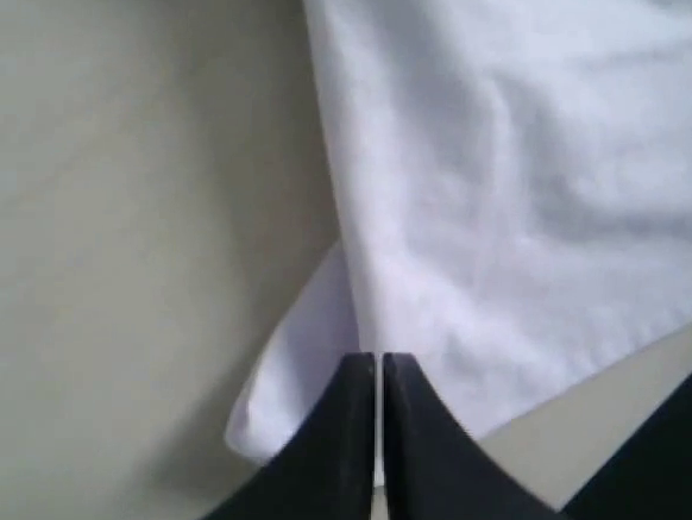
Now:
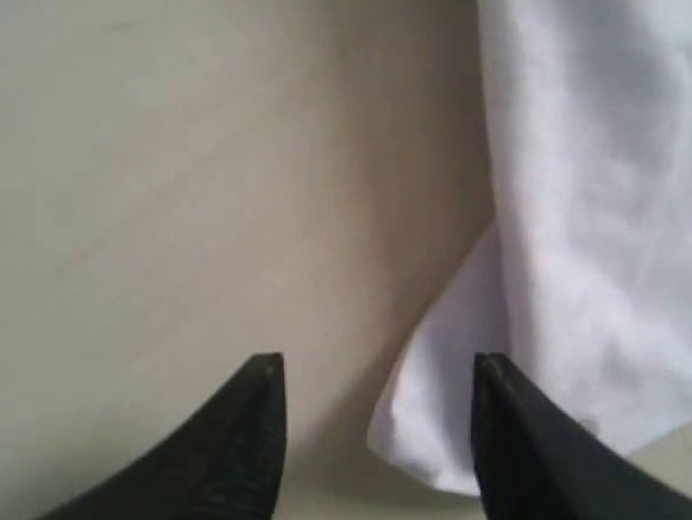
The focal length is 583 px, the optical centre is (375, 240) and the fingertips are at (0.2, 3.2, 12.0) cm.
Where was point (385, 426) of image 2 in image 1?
[242, 425]
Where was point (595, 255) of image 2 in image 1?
[432, 259]
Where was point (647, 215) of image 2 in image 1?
[478, 222]
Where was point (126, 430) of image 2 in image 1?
out of view
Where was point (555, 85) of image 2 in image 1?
[383, 106]
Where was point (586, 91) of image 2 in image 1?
[412, 112]
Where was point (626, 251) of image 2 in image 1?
[461, 255]
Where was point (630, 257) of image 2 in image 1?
[466, 260]
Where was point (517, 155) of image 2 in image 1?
[352, 169]
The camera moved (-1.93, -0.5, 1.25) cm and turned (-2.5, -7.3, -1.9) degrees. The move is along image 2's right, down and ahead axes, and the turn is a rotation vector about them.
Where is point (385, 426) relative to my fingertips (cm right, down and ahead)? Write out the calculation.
Match in image 1: (242, 425)
Lens distortion: small
With the camera's turn undone = (242, 425) rotated by (2.5, 7.3, 1.9) degrees = (314, 391)
Parallax in x = 314 - 385 = -71 px
Pixels from centre = 314 - 375 = -61 px
Depth = (focal length × move right - pixels from centre × move ahead) / parallax = (583 × (-1.93) - (-61) × 1.25) / (-71) = (-1125.19 - (-76.25)) / (-71) = -1048.94 / (-71) = 14.8 cm
Right of the camera = (x - centre x) × depth / focal length = (385 - 375) × 14.8 / 583 = 0.3 cm
Down from the camera = (y - centre y) × depth / focal length = (426 - 240) × 14.8 / 583 = 4.7 cm
From the fingertips = (right, down, depth) - fingertips = (0.3, 4.7, 14.8) - (0.2, 3.2, 12.0) = (0.1, 1.5, 2.8) cm
Would the fingertips close on that exact spot? no
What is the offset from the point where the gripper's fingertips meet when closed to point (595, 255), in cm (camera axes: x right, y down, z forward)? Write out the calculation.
Match in image 1: (432, 259)
Lens distortion: small
With the camera's turn undone = (432, 259) rotated by (2.5, 7.3, 1.9) degrees = (508, 237)
Parallax in x = 508 - 595 = -87 px
Pixels from centre = 508 - 375 = 133 px
Depth = (focal length × move right - pixels from centre × move ahead) / parallax = (583 × (-1.93) - 133 × 1.25) / (-87) = (-1125.19 - 166.25) / (-87) = -1291.44 / (-87) = 14.8 cm
Right of the camera = (x - centre x) × depth / focal length = (595 - 375) × 14.8 / 583 = 5.6 cm
Down from the camera = (y - centre y) × depth / focal length = (255 - 240) × 14.8 / 583 = 0.4 cm
From the fingertips = (right, down, depth) - fingertips = (5.6, 0.4, 14.8) - (0.2, 3.2, 12.0) = (5.4, -2.8, 2.8) cm
Would the fingertips close on that exact spot? no
